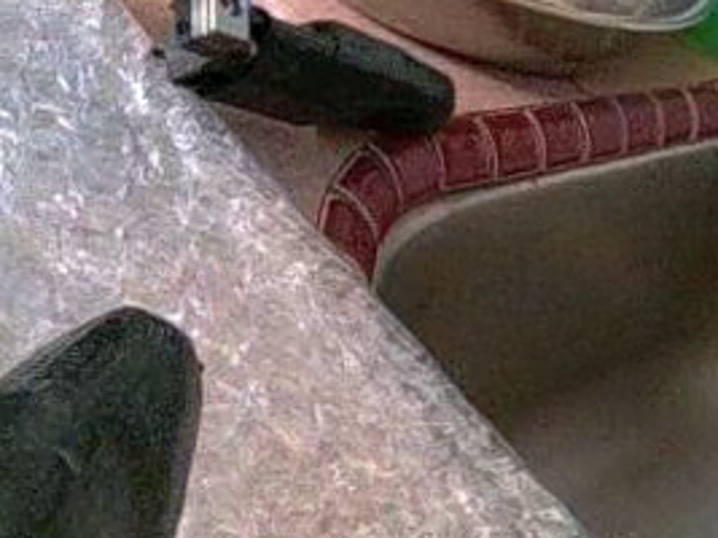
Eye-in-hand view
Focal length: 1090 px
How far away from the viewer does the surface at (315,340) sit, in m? 0.172 m.
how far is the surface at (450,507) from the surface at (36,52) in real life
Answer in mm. 121 mm.
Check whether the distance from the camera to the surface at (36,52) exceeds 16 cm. Yep.
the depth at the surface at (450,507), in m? 0.153 m.
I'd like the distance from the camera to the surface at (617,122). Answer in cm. 31.9 cm.
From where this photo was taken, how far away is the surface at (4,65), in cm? 20.5 cm.
